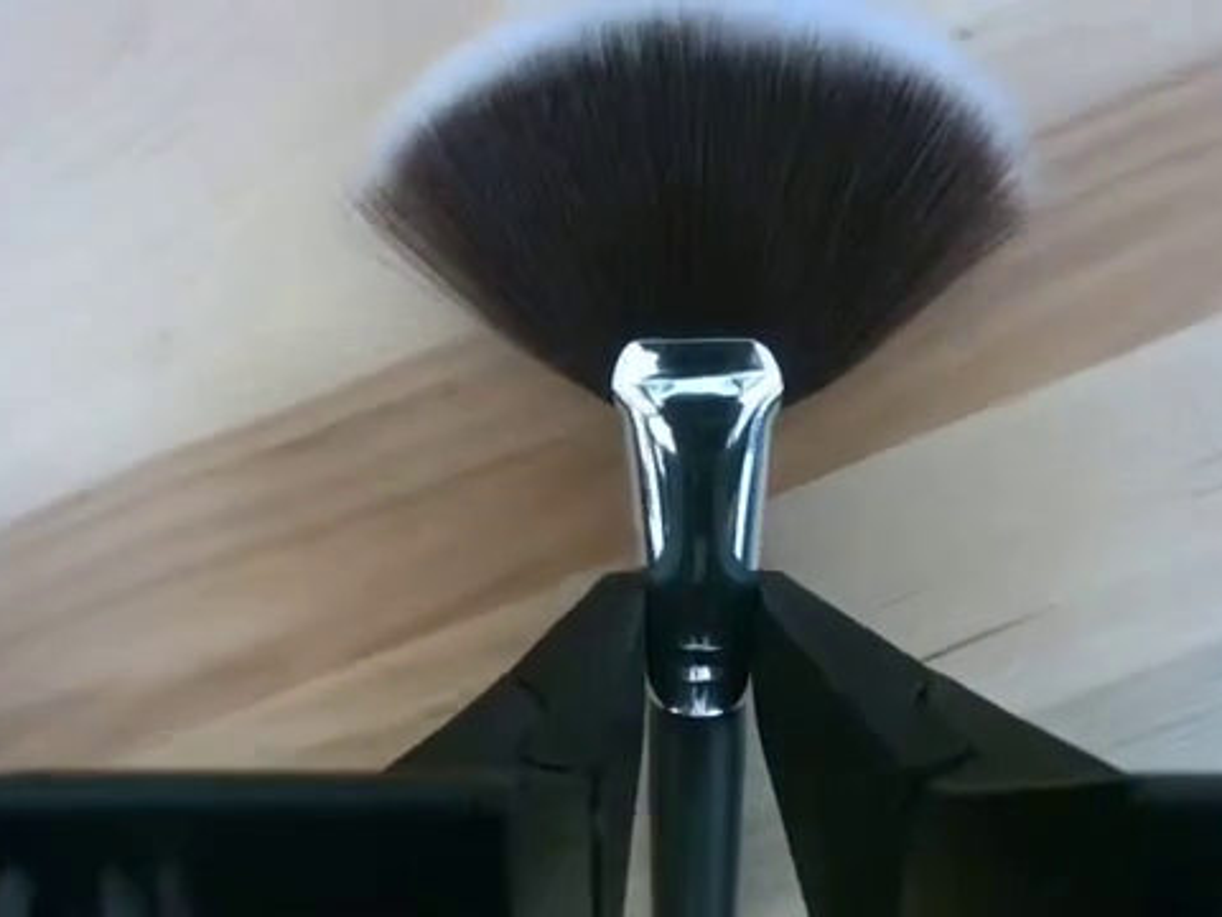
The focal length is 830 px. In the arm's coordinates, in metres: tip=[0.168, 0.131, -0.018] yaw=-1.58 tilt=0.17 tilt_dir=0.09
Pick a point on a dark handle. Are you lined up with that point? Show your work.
Dark handle: at (696, 796)
Spot straight below the gripper: (702, 610)
Offset right in the picture ~ -0.002 m
Offset up in the picture ~ -0.021 m
Picture right, in the arm's axes = (cos(yaw), sin(yaw)) = (cos(-1.58), sin(-1.58)) = (-0.009, -1.000)
Picture up, in the arm's axes = (-sin(yaw), cos(yaw)) = (1.000, -0.009)
Move = offset right * picture right + offset up * picture up = -0.002 * (-0.009, -1.000) + (-0.021) * (1.000, -0.009) = (-0.021, 0.002) m
Target = tip + move = (0.168, 0.131) + (-0.021, 0.002) = (0.147, 0.133) m
Distance to move = sqrt((-0.021)**2 + 0.002**2) = 0.021 m
Lined up (within 0.02 m)? 0.021 >= 0.02, so no
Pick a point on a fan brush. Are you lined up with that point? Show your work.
Fan brush: at (696, 230)
Spot straight below the gripper: (702, 610)
Offset right in the picture ~ -0.001 m
Offset up in the picture ~ 0.047 m
Picture right, in the arm's axes = (cos(yaw), sin(yaw)) = (cos(-1.58), sin(-1.58)) = (-0.009, -1.000)
Picture up, in the arm's axes = (-sin(yaw), cos(yaw)) = (1.000, -0.009)
Move = offset right * picture right + offset up * picture up = -0.001 * (-0.009, -1.000) + 0.047 * (1.000, -0.009) = (0.047, 0.001) m
Target = tip + move = (0.168, 0.131) + (0.047, 0.001) = (0.215, 0.132) m
Distance to move = sqrt(0.047**2 + 0.001**2) = 0.047 m
Lined up (within 0.02 m)? 0.047 >= 0.02, so no
